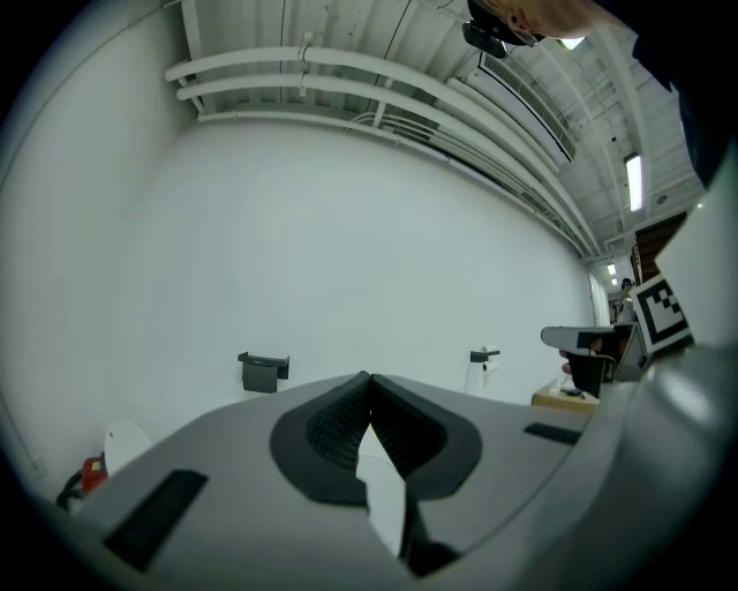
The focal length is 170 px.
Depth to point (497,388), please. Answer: 0.910 metres.
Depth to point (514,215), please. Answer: 1.373 metres.
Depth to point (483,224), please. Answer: 1.149 metres.
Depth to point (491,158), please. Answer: 1.054 metres.
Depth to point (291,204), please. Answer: 0.765 metres.
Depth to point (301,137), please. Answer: 0.859 metres.
